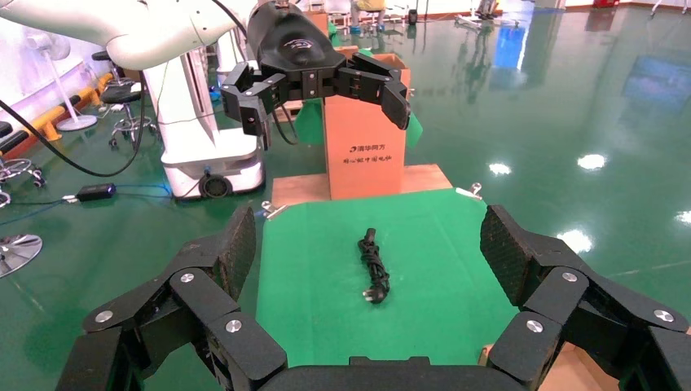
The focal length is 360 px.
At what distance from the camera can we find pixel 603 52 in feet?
7.38

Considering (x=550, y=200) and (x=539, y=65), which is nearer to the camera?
(x=550, y=200)

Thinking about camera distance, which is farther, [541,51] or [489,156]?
[541,51]

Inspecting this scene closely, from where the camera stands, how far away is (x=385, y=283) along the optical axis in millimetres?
717

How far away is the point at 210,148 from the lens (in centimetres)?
97.7

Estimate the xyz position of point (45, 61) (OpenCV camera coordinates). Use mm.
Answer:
(-1357, -619, 1579)

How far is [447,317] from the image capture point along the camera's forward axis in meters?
0.66

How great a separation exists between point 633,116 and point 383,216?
123.3 centimetres

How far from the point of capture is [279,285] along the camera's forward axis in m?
0.73

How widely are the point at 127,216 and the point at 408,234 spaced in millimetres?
750

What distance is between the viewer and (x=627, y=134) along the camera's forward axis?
128.8 centimetres

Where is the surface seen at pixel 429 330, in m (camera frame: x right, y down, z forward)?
(0.148, 0.236, 0.638)

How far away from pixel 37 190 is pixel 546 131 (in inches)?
68.04

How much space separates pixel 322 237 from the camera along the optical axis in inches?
33.39

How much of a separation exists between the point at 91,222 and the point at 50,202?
0.21 meters

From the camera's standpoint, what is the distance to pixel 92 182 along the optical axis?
1116 millimetres

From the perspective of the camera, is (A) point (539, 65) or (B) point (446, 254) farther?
(A) point (539, 65)

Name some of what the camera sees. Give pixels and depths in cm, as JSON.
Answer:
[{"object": "tall carton", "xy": [363, 147], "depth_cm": 90.7}]
